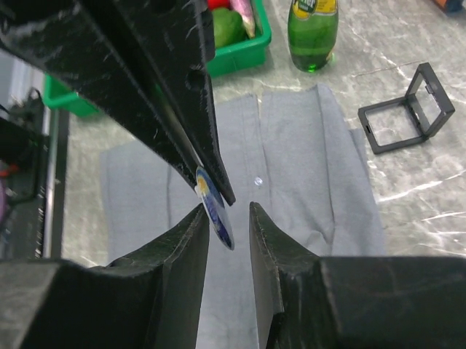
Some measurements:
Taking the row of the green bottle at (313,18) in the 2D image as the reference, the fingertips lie below it.
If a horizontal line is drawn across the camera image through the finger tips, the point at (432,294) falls below it.
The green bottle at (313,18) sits 0.31 m from the gripper's fingertips.
